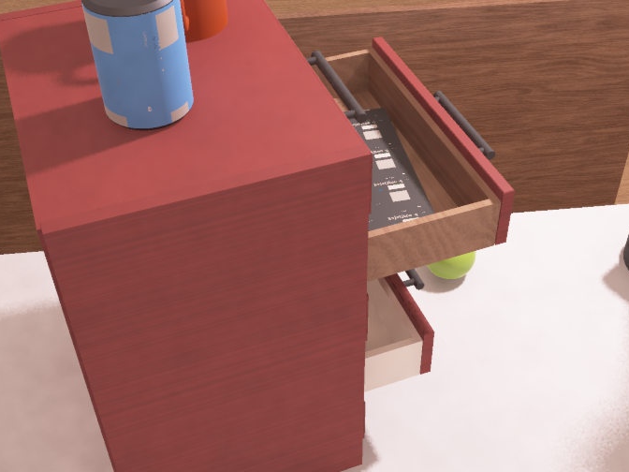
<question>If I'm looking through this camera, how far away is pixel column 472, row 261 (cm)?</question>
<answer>~116.1 cm</answer>
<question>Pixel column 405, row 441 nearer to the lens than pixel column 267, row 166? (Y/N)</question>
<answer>N</answer>
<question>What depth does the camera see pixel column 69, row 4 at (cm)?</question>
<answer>~88.3 cm</answer>
